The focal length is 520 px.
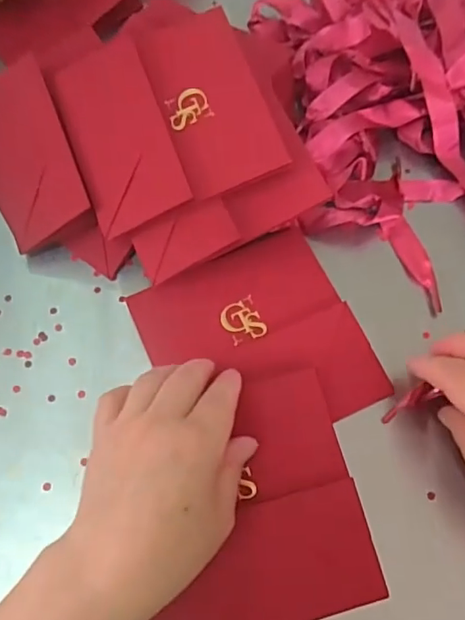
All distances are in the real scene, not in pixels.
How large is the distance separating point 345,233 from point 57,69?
0.822 feet

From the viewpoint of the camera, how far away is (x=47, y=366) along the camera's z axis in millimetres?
360

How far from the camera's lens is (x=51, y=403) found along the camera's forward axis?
350 mm

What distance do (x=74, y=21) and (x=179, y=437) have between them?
405mm

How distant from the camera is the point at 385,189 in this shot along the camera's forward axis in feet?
1.355

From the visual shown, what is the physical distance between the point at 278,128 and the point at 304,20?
0.164m

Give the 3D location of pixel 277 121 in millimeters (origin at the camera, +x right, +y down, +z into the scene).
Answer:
(32, -133, 370)

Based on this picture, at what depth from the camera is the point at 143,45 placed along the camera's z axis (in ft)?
1.292

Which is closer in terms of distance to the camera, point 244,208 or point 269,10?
point 244,208

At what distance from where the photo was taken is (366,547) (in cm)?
30.2

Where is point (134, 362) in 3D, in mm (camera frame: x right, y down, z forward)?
(-68, 36, 357)

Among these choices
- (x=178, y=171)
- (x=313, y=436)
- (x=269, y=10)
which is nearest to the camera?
(x=313, y=436)

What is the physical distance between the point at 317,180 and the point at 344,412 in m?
0.159

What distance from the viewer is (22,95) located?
1.295ft

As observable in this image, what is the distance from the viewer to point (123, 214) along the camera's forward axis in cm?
36.4

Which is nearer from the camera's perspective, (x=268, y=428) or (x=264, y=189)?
(x=268, y=428)

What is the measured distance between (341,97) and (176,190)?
162 millimetres

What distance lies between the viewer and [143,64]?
0.386 metres

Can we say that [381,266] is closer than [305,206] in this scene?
No

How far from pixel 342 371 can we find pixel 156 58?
10.40 inches

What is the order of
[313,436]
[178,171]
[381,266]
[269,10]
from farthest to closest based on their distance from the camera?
[269,10], [381,266], [178,171], [313,436]

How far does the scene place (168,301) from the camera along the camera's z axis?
14.64 inches

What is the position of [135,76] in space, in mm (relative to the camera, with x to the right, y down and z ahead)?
(-72, -172, 384)
